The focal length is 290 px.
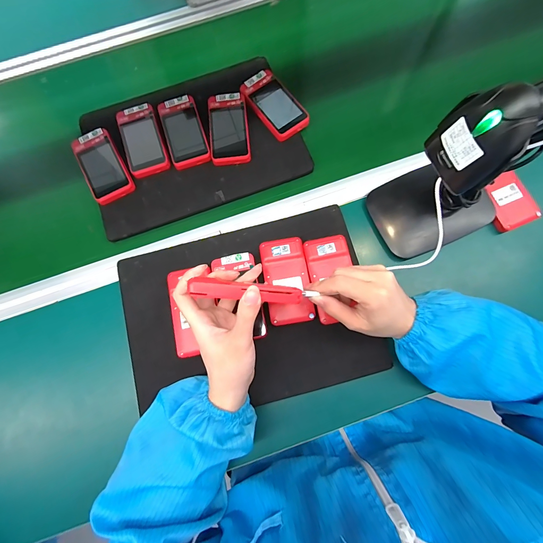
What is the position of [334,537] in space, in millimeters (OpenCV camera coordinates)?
(50, 213, 236)

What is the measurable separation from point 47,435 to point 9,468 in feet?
0.17

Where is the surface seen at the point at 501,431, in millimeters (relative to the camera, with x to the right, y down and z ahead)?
(239, 167, 306)

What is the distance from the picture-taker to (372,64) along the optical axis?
0.87 meters

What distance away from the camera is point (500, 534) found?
0.21m

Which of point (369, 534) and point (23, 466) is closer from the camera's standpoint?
point (369, 534)

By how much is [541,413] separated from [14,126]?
209.0 centimetres

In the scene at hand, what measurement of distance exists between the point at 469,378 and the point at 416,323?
0.310 ft

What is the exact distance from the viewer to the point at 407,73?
0.88 m

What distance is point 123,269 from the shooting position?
44.0 cm

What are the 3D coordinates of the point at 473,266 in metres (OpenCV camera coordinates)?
(0.296, -0.007, 0.433)

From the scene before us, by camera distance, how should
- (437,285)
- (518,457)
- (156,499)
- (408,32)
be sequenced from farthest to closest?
(408,32) > (437,285) > (156,499) > (518,457)

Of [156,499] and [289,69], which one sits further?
[289,69]

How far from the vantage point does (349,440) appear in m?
0.41

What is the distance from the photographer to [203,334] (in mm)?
318

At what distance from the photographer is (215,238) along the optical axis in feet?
1.49

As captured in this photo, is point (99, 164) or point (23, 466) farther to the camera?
point (99, 164)

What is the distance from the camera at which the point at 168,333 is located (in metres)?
0.41

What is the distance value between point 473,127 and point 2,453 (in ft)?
2.15

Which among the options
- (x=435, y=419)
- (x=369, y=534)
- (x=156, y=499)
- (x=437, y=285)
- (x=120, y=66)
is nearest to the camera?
(x=369, y=534)

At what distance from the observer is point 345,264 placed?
1.363 feet

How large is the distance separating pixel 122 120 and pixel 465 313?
57.5 centimetres

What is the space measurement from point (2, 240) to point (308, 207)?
5.362 feet
